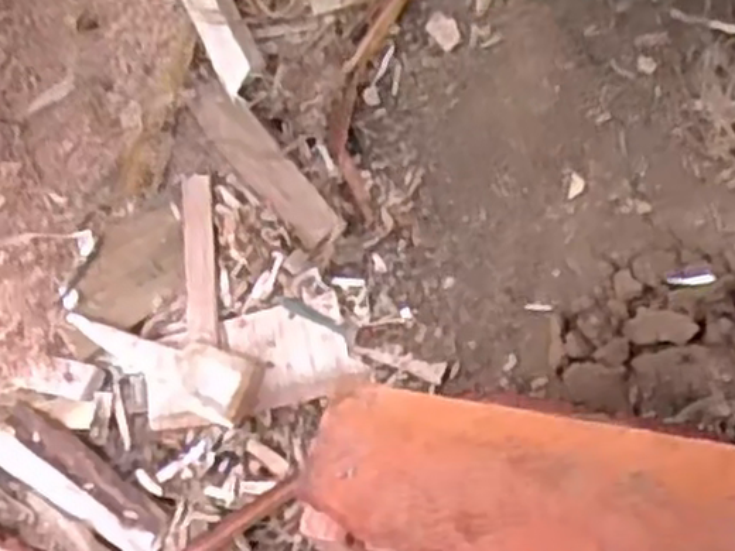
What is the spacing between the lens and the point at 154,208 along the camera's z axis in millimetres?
854

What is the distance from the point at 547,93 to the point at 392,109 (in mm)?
130

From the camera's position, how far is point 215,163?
85.4cm

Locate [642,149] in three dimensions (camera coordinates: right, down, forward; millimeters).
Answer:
(202, -93, 769)

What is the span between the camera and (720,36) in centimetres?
76.5

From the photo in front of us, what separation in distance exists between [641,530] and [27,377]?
0.504 metres

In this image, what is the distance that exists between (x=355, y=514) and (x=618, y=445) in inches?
5.67

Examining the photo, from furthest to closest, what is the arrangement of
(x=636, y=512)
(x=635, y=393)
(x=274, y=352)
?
(x=274, y=352) > (x=635, y=393) > (x=636, y=512)

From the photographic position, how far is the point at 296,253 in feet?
2.675

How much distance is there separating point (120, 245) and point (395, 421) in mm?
353

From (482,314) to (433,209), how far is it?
0.099 meters

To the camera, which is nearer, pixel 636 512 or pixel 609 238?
pixel 636 512

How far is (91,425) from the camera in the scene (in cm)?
80.6

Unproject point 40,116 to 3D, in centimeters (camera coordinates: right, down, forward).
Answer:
(-27.3, -13.3, 85.8)

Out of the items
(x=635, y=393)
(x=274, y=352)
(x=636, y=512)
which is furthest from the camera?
(x=274, y=352)

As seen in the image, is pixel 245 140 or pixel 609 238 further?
pixel 245 140

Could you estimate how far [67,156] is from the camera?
85.2cm

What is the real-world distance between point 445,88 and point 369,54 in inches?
2.72

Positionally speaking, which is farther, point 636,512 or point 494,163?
point 494,163

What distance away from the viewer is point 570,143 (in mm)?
784

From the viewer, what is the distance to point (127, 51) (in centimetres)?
87.5

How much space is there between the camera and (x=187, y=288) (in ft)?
2.696

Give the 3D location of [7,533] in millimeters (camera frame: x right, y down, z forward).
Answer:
(-273, 196, 779)
